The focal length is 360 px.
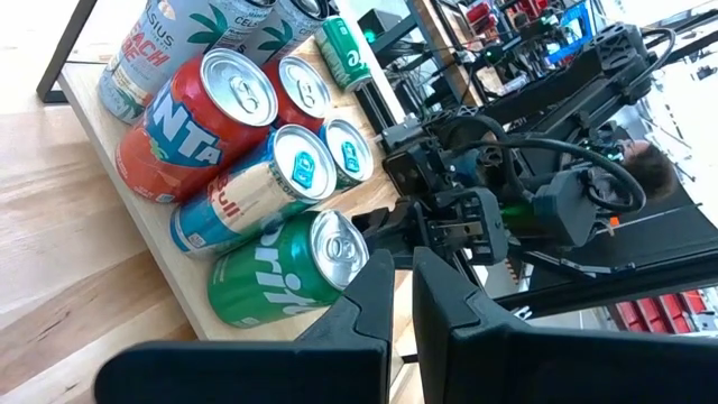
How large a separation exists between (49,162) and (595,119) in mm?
541

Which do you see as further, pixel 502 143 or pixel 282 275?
pixel 502 143

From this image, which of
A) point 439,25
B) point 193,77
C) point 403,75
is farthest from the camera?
point 403,75

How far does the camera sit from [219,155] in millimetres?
230

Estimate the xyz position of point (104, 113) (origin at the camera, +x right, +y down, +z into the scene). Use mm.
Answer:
(-201, -71, 281)

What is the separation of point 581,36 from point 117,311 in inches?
127.69

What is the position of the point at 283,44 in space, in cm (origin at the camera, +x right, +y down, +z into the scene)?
(-6.0, -12.3, 27.6)

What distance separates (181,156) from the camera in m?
0.225

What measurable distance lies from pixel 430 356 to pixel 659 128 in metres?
5.648

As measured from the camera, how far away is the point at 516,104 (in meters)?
0.580

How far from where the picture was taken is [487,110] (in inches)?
24.24

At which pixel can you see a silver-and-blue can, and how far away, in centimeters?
(275, 178), 22.0 centimeters

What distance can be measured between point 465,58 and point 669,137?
13.574ft

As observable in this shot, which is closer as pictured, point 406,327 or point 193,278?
point 193,278

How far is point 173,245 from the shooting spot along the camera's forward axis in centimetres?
28.7

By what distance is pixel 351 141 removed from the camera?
28.6 centimetres

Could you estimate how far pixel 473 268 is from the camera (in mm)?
810

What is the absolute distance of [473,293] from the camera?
0.244 feet
